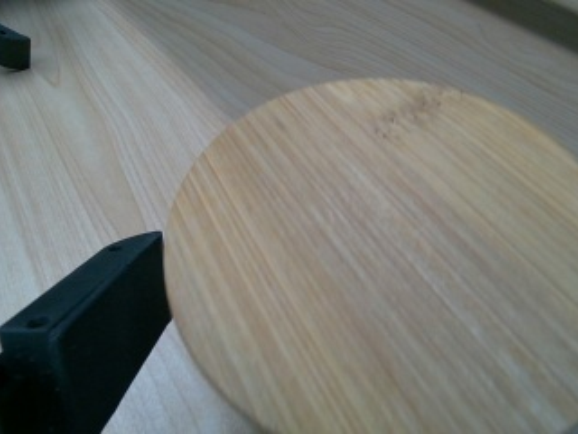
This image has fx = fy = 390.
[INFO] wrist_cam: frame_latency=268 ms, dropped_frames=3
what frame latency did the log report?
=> 268 ms
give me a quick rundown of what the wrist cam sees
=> A round, light wooden disc fills most of the right side, sitting over a pale wood-grain surface. A black gripper finger is at the lower left, and a bit of another black part shows at the upper left edge.
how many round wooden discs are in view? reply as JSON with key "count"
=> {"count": 1}
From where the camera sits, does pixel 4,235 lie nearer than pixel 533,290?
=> nope
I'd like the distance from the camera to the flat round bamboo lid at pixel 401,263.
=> around 0.066 meters
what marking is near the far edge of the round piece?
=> small dark specks or pits
